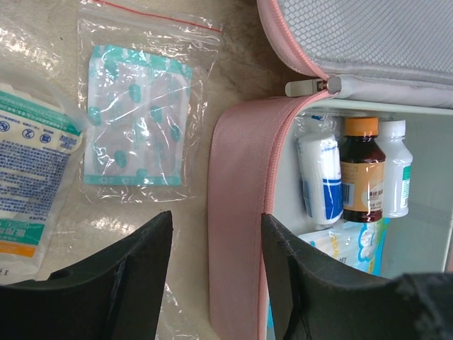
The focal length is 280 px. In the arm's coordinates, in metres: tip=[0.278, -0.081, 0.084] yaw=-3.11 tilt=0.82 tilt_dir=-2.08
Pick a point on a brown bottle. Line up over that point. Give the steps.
Brown bottle: pixel (362, 159)
Where the gripper would land: (172, 190)
Offset right in the picture ≈ 0.167 m
Offset up in the picture ≈ 0.021 m
Picture right, in the arm's axes = (cos(yaw), sin(yaw)) = (cos(-3.11), sin(-3.11)) = (-1.000, -0.032)
Picture up, in the arm's axes = (-sin(yaw), cos(yaw)) = (0.032, -1.000)
Move = offset right * picture right + offset up * picture up = 0.167 * (-1.000, -0.032) + 0.021 * (0.032, -1.000) = (-0.166, -0.026) m
New position = tip + move = (0.278, -0.081) + (-0.166, -0.026) = (0.112, -0.107) m
Distance to move = sqrt((-0.166)^2 + (-0.026)^2) = 0.168 m
Lined up before moving (within 0.02 m)? 0.168 >= 0.02, so no
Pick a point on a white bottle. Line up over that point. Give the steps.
White bottle: pixel (392, 130)
Where the gripper would land: (172, 190)
Offset right in the picture ≈ 0.215 m
Offset up in the picture ≈ 0.046 m
Picture right, in the arm's axes = (cos(yaw), sin(yaw)) = (cos(-3.11), sin(-3.11)) = (-1.000, -0.032)
Picture up, in the arm's axes = (-sin(yaw), cos(yaw)) = (0.032, -1.000)
Move = offset right * picture right + offset up * picture up = 0.215 * (-1.000, -0.032) + 0.046 * (0.032, -1.000) = (-0.214, -0.053) m
New position = tip + move = (0.278, -0.081) + (-0.214, -0.053) = (0.064, -0.134) m
Distance to move = sqrt((-0.214)^2 + (-0.053)^2) = 0.220 m
Lined up before moving (within 0.02 m)? 0.220 >= 0.02, so no
